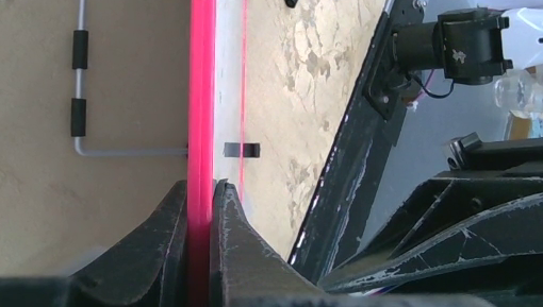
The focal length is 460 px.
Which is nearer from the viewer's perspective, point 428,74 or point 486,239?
point 486,239

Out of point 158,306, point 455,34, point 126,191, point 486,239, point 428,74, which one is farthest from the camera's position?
point 428,74

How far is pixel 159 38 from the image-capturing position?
13.94 inches

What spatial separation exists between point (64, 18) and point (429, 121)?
0.60 m

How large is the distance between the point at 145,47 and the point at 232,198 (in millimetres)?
253

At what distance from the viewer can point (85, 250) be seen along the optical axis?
321mm

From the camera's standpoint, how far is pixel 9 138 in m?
0.27

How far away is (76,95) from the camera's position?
304mm

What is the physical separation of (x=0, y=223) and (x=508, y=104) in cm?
101.7

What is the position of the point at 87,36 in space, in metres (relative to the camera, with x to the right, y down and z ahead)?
(-0.129, -0.082, 0.305)

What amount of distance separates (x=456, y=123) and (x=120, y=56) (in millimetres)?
669

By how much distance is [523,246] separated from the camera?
17.6cm

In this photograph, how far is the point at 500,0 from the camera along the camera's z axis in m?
0.88

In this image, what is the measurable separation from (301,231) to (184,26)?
0.865 ft

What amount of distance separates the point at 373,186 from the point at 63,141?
16.71 inches

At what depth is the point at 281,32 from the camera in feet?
1.54

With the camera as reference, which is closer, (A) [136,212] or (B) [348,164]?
(A) [136,212]

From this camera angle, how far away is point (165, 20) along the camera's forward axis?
0.36 meters

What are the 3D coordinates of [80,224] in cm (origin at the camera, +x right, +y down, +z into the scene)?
(-13.5, 5.0, 31.5)

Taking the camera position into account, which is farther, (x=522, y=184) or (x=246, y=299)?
(x=522, y=184)

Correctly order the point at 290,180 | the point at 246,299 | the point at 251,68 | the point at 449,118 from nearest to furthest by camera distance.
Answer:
the point at 246,299
the point at 251,68
the point at 290,180
the point at 449,118

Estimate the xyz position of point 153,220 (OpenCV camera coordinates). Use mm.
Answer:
(-28, 16, 106)

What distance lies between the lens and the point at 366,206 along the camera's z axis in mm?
611
